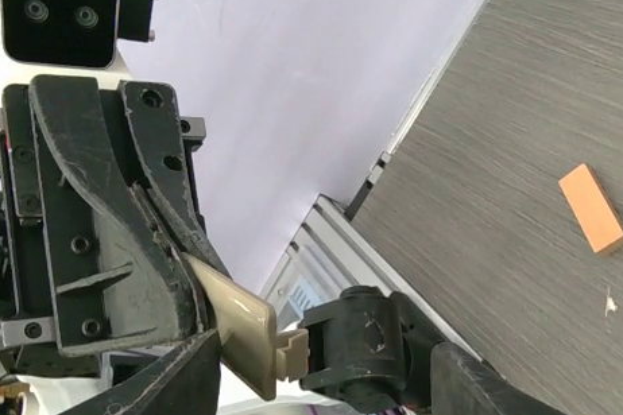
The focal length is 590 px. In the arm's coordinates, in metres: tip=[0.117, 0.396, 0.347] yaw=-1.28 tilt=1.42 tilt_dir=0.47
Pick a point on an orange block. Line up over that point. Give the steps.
Orange block: pixel (599, 222)
Where the gripper would land: (323, 352)
Offset right in the image ≈ -0.044 m, after correcting for the viewing angle (in raw pixels, the point is right of the landing spot)
Offset up in the image ≈ 0.190 m
Image right, in the arm's axes = (cos(yaw), sin(yaw)) = (cos(-1.28), sin(-1.28)) = (0.287, -0.958)
Image up, in the arm's axes = (-sin(yaw), cos(yaw)) = (0.958, 0.287)
Move = offset right × image right + offset up × image up = -0.044 × (0.287, -0.958) + 0.190 × (0.958, 0.287) = (0.169, 0.097) m
New position = tip + move = (0.117, 0.396) + (0.169, 0.097) = (0.286, 0.493) m
Distance to move = √(0.169² + 0.097²) = 0.195 m
Lined up already (within 0.02 m)? 0.195 ≥ 0.02, so no
